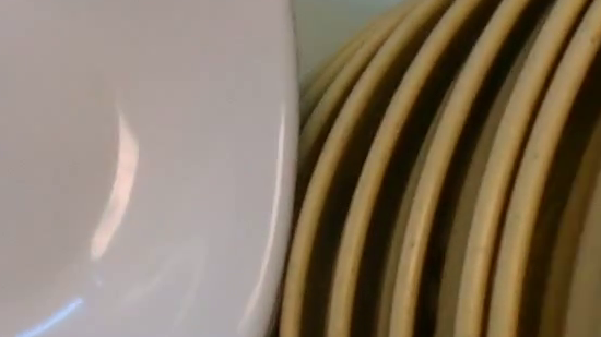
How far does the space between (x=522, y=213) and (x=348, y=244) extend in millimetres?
41

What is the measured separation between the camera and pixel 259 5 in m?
0.182

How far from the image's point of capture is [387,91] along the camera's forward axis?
183mm

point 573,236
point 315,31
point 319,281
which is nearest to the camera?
point 573,236

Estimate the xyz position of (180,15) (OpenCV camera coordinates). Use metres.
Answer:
(-0.022, -0.028, 0.184)

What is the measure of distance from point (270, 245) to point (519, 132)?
0.052 metres

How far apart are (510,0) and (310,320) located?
0.217 feet

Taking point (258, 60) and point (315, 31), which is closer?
point (258, 60)

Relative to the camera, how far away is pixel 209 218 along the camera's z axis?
181mm

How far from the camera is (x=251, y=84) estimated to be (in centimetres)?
18.3

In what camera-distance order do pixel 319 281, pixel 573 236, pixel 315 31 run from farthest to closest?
pixel 315 31 → pixel 319 281 → pixel 573 236

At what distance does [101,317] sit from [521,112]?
0.274 feet

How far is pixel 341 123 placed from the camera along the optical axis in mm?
181

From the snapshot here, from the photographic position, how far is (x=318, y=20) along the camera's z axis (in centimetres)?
34.6

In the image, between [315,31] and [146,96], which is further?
[315,31]

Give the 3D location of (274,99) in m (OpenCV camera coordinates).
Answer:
(-0.005, -0.012, 0.182)

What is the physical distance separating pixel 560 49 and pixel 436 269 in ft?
0.127

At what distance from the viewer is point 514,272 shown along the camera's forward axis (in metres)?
0.136

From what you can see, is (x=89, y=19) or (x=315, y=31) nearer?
(x=89, y=19)

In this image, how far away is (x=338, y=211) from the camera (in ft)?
0.592

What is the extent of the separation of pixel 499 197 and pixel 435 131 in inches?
0.86

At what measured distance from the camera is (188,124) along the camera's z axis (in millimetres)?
186

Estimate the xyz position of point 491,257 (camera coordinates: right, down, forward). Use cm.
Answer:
(2.8, 1.3, 14.2)
